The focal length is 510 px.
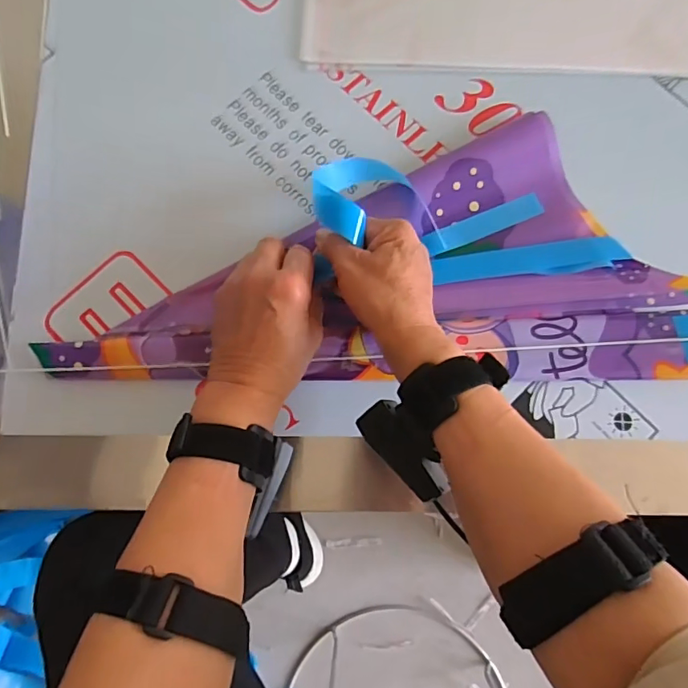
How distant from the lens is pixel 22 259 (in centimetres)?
42.5

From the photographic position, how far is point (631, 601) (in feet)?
0.663

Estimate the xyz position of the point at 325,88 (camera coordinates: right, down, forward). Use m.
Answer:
(-0.016, -0.220, 0.441)

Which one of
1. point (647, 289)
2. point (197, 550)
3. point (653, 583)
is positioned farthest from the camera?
point (647, 289)

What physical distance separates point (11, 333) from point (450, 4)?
467mm

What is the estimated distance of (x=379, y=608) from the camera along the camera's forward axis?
2.616ft

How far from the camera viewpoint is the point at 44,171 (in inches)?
16.91

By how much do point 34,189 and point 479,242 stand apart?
36.9 cm

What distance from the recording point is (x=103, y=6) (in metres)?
0.458

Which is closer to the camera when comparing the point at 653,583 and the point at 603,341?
the point at 653,583

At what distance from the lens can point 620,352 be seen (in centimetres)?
38.4

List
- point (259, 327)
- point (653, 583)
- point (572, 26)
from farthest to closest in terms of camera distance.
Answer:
1. point (572, 26)
2. point (259, 327)
3. point (653, 583)

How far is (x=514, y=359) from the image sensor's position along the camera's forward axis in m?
0.385

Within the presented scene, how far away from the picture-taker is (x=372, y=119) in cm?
43.6

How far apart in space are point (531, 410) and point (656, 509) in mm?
116

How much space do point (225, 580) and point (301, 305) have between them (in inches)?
6.57

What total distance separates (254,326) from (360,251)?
3.30 inches

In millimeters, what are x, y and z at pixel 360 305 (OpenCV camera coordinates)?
(11, -24, 322)

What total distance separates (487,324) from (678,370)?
0.145 meters

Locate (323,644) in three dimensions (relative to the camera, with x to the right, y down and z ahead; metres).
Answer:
(-0.031, 0.468, 0.783)

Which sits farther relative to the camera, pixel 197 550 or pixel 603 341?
pixel 603 341

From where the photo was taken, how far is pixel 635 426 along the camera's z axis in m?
0.383

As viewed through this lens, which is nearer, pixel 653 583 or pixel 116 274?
pixel 653 583
